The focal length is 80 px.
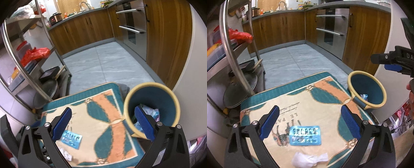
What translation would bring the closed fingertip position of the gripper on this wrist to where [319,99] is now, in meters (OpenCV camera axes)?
(0.040, 0.025, 0.186)

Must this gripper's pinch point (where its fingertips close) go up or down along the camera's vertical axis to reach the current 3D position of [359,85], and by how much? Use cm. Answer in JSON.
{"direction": "up", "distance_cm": 3.3}

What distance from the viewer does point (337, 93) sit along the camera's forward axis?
0.335m

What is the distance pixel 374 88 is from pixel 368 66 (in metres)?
0.234

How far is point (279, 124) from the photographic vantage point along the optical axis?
239 mm

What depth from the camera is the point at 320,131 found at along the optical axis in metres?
0.225

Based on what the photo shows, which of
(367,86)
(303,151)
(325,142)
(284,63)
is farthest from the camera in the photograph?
(284,63)

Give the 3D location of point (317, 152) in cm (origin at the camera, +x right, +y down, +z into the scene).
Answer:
(2.3, 20.2, 17.2)

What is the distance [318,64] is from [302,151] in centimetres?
89.2

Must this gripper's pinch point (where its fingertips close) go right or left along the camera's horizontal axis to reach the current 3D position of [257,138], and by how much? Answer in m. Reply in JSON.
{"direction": "left", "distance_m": 0.043}

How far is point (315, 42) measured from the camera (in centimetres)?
117.7

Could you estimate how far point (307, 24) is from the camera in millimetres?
1163

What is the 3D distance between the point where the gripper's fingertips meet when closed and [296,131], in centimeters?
15.2

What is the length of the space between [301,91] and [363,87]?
0.417 meters

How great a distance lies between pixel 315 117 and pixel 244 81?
331mm

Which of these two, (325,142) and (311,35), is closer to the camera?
(325,142)

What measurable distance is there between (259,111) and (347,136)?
1.134ft

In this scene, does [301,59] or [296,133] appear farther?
[301,59]

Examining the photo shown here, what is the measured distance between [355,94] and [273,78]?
0.737 m

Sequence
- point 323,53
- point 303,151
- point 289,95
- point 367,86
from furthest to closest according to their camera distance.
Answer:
point 323,53
point 367,86
point 289,95
point 303,151

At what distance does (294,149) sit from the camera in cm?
18.0

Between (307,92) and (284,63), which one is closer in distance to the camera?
(307,92)

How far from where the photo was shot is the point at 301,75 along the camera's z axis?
2.595ft

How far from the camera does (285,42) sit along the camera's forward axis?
1348 millimetres

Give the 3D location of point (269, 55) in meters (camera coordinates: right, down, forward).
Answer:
(-0.703, -0.518, 1.202)

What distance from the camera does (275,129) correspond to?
0.223 meters

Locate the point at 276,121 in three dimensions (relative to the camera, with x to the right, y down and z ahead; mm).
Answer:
(-117, 131, 247)
